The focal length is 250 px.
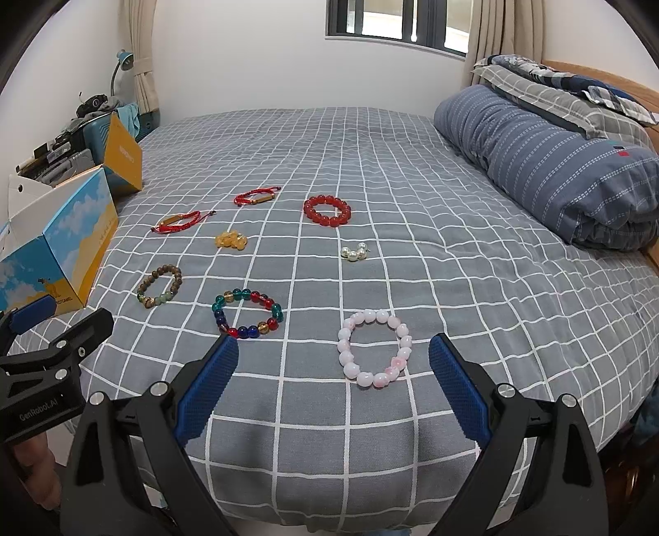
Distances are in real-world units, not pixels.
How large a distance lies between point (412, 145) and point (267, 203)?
64.3cm

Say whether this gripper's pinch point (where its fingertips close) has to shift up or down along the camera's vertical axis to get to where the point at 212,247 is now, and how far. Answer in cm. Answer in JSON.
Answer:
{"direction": "up", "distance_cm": 6.3}

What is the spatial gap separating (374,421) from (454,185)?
1.734 feet

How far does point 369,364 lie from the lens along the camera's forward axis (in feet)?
0.633

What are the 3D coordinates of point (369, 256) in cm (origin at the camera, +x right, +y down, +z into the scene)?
(3.9, -1.4, 29.6)

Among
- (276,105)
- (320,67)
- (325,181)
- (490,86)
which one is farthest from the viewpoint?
(276,105)

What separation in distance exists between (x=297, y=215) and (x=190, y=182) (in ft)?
1.058

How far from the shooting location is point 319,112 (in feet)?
3.226

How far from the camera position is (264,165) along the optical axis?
1.846 feet

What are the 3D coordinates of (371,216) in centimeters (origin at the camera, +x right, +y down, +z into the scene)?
(5.2, -7.7, 36.7)

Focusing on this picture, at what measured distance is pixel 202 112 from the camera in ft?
3.411

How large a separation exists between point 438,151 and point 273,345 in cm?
85.0

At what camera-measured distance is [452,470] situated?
0.119 meters

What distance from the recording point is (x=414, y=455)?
0.433 feet

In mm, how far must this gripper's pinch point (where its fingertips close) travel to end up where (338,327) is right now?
91

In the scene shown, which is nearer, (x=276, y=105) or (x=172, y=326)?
(x=172, y=326)

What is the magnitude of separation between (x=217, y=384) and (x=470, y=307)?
246 mm

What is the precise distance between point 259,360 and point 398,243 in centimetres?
21.7

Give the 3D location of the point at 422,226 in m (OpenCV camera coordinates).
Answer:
(0.125, -0.060, 0.350)

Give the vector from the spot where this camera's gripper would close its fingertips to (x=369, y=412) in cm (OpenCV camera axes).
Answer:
(2.3, 6.6, 3.0)

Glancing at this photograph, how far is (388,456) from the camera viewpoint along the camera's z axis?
0.438 ft

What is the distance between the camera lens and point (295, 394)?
0.545ft

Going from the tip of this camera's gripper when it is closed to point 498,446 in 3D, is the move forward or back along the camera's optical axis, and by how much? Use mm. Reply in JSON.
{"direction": "back", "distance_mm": 86}

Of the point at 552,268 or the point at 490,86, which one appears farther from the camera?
the point at 490,86

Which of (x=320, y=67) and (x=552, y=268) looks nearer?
(x=552, y=268)

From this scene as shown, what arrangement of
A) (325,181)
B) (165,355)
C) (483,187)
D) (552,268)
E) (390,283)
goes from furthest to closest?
1. (483,187)
2. (325,181)
3. (552,268)
4. (390,283)
5. (165,355)

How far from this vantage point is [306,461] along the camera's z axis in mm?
130
